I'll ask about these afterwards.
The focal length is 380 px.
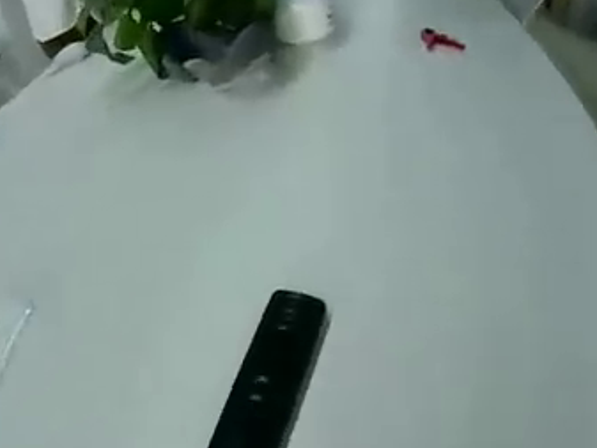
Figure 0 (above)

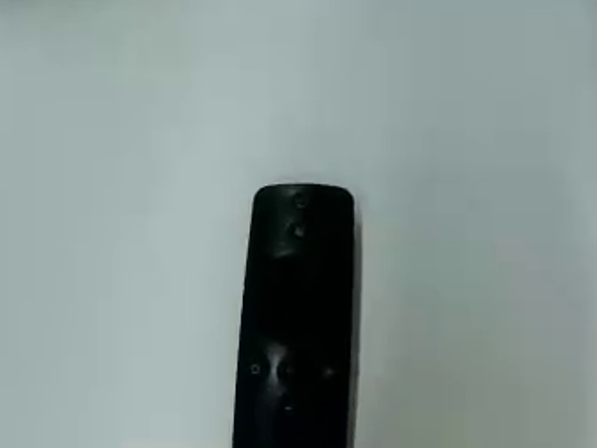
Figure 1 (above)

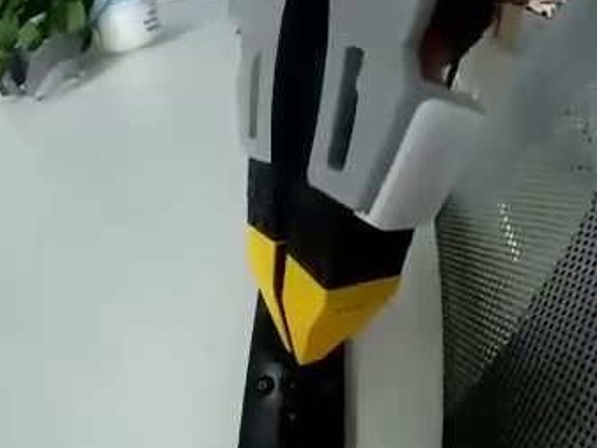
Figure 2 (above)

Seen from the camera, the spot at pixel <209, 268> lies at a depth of 7.3 inches.
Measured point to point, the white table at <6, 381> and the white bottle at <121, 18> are 22.9 inches apart.
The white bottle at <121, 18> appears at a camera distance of 19.9 inches.
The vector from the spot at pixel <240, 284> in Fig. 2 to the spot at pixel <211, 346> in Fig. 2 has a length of 1.4 inches.
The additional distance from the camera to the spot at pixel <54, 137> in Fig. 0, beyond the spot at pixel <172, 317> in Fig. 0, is 8.9 inches.
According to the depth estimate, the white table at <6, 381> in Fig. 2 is 5.2 inches from the camera.
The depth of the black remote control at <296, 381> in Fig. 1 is 4.0 inches.
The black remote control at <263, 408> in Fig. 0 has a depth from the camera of 7.5 inches.
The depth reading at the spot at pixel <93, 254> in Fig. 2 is 7.7 inches.
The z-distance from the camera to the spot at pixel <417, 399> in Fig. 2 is 5.2 inches.
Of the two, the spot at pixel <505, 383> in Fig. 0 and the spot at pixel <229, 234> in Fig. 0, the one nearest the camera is the spot at pixel <505, 383> in Fig. 0.
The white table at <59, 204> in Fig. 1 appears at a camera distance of 6.3 inches.
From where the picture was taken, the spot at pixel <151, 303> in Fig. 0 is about 10.1 inches away.
